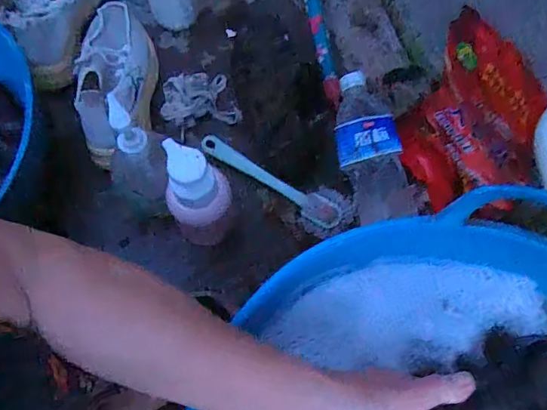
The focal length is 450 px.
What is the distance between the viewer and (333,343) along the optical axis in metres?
0.388

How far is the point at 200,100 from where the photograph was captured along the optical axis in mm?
596

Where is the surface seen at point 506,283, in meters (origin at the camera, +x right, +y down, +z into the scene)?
(0.206, 0.069, 0.394)

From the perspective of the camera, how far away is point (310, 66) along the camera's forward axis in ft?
1.887

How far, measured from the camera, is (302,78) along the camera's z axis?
0.570 meters

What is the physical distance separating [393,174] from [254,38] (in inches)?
11.31

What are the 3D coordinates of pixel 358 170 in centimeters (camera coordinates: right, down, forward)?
(10.1, -4.1, 54.1)

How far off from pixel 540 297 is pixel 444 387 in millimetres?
162

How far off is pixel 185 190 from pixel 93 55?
0.278 metres

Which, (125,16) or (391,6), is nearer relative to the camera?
(125,16)

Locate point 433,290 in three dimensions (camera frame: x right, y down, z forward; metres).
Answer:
(0.144, 0.077, 0.402)

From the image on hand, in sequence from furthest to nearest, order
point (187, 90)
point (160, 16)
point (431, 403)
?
1. point (160, 16)
2. point (187, 90)
3. point (431, 403)

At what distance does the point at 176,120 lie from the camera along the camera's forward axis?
0.606m

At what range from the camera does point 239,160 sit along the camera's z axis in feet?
1.852

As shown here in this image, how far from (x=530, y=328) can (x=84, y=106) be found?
1.664 feet

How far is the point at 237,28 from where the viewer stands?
2.199 feet

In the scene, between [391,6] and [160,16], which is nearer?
[391,6]

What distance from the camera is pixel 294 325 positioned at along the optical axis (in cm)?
39.0

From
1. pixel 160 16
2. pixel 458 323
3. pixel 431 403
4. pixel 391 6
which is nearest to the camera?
pixel 431 403

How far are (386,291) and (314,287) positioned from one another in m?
0.065

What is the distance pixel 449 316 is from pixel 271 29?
1.494 feet

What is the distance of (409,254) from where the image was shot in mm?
408

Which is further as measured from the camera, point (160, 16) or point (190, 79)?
point (160, 16)
